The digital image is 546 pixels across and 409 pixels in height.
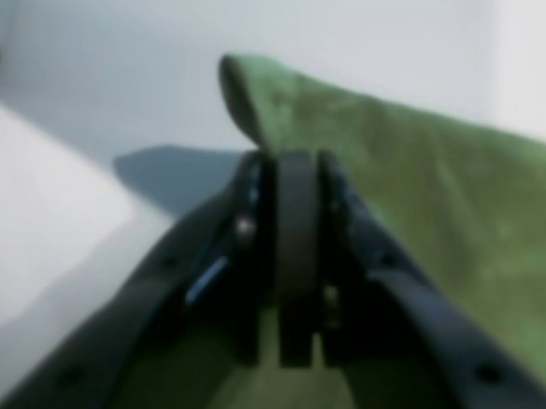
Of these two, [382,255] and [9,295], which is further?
[9,295]

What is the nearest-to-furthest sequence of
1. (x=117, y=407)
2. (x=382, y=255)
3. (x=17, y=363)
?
(x=117, y=407) < (x=382, y=255) < (x=17, y=363)

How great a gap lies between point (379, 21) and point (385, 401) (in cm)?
14.7

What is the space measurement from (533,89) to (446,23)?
0.042 metres

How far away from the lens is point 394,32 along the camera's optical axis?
18.7 centimetres

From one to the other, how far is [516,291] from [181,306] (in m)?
0.138

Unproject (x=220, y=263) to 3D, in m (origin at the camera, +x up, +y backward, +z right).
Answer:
(-0.010, -0.088, -0.009)

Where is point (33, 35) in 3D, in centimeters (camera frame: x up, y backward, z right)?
(5.6, -16.9, -7.9)

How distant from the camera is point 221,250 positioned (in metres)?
0.090

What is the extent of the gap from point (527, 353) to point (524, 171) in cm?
6.3

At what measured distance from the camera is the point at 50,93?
0.550 feet

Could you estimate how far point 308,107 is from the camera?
171 millimetres

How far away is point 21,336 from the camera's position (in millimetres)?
156

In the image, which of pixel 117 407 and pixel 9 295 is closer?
pixel 117 407

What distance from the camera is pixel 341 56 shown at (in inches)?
7.20

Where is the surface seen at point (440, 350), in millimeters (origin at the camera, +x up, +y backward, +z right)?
(-19, -64, 21)

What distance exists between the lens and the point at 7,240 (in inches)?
6.28

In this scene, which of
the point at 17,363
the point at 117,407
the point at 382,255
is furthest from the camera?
the point at 17,363

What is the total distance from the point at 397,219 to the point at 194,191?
68mm

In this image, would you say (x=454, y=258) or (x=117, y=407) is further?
(x=454, y=258)

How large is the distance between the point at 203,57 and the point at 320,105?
4.4 cm

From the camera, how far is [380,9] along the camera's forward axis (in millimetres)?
187

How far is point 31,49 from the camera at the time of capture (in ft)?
0.553
